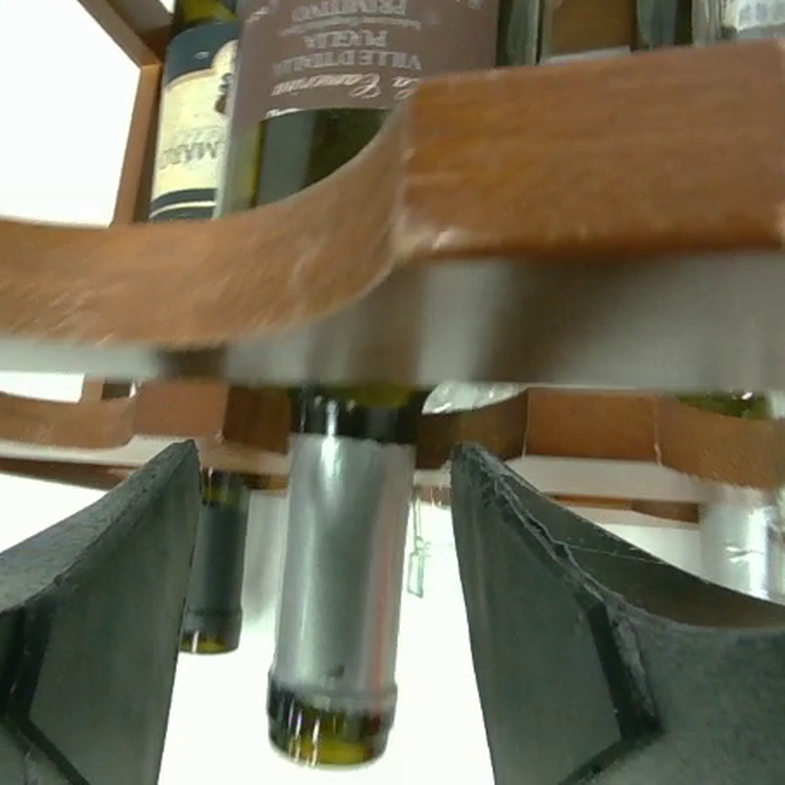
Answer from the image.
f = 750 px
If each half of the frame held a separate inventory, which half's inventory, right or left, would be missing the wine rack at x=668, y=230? left
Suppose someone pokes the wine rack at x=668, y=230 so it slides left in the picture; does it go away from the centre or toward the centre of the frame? toward the centre
